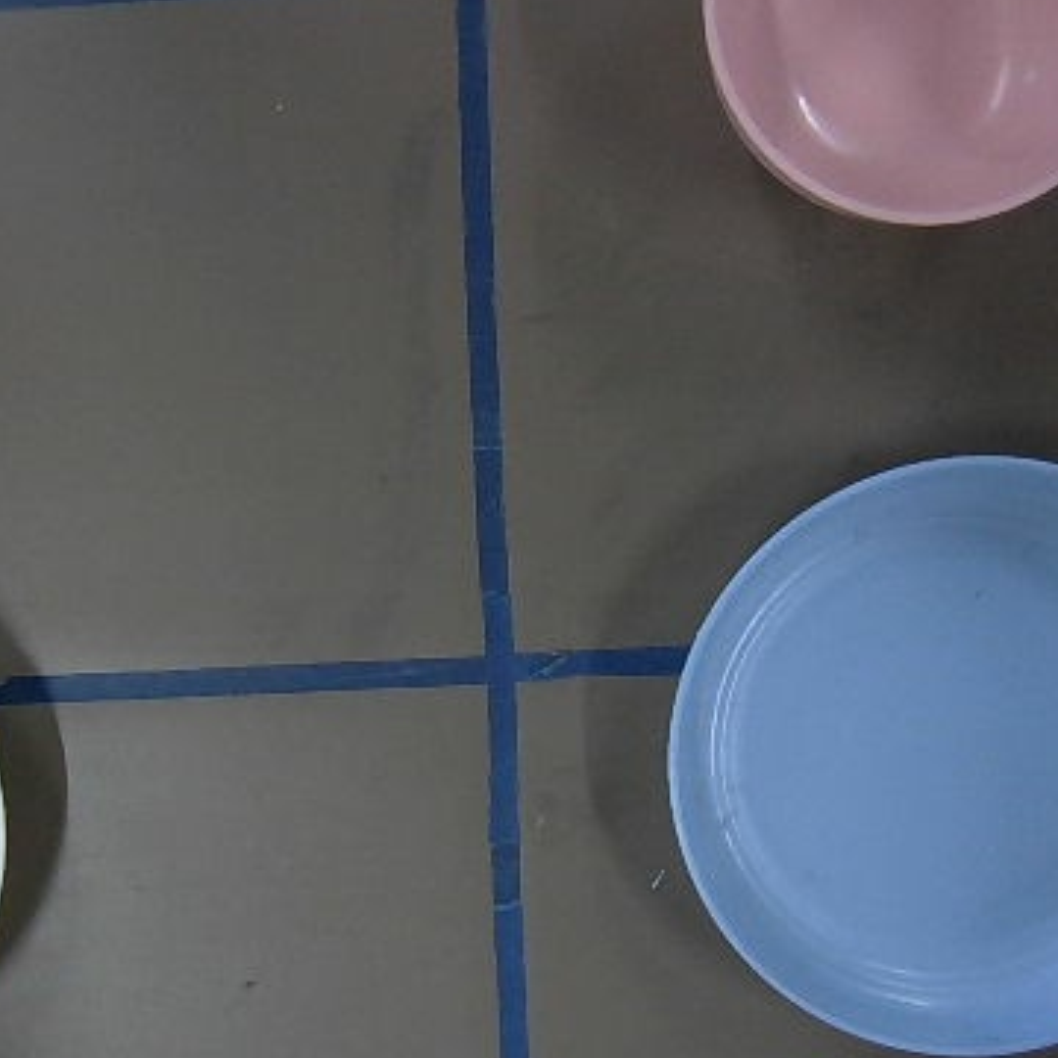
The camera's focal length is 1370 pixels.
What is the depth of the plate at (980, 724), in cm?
46.4
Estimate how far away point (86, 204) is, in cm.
47.7
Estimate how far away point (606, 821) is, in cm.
48.4
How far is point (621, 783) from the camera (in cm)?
48.3
